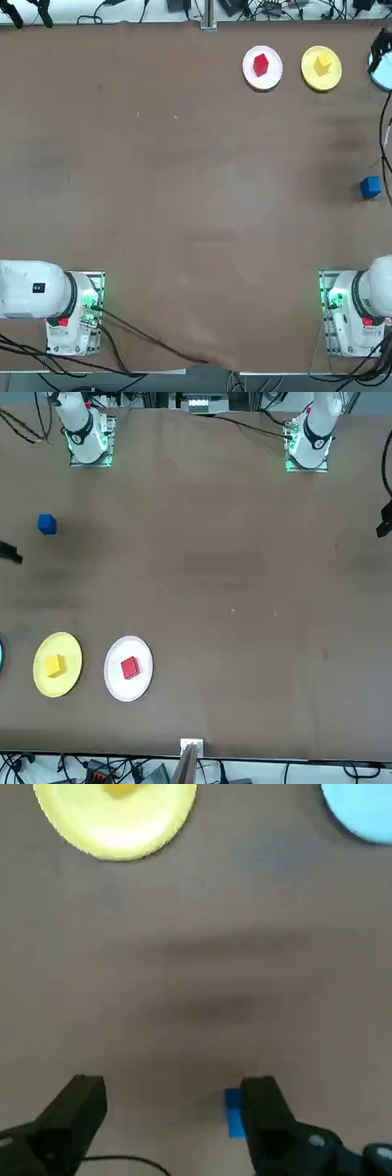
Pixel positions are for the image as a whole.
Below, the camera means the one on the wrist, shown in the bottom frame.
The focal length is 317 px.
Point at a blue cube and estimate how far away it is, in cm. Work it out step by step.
Position in the image: (233, 1113)
Opposite edges: (232, 1089), (237, 1138)
Size in the image = √((237 - 232)² + (1138 - 1089)²) = 49 px
True size ≈ 6.6 cm
Depth = focal length · true size / size in the image = 317 · 6.6 / 49 = 42.7 cm
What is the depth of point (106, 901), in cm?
39.7
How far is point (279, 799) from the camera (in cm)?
36.2
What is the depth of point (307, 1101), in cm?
47.7
